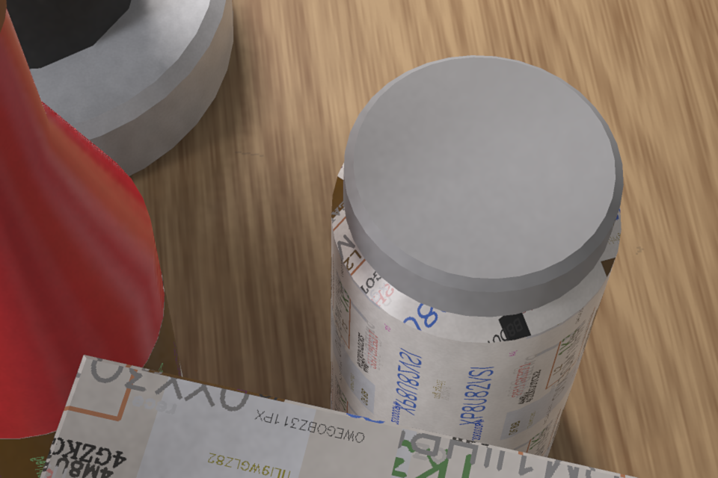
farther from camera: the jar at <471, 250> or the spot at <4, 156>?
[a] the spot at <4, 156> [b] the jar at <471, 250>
b
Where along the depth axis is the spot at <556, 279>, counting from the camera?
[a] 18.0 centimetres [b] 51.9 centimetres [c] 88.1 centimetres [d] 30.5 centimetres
d
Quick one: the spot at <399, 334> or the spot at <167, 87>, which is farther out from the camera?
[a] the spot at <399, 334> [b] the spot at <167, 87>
b
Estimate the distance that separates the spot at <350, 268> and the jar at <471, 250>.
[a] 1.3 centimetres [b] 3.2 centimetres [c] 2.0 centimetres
b
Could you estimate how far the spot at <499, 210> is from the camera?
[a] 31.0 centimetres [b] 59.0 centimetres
a
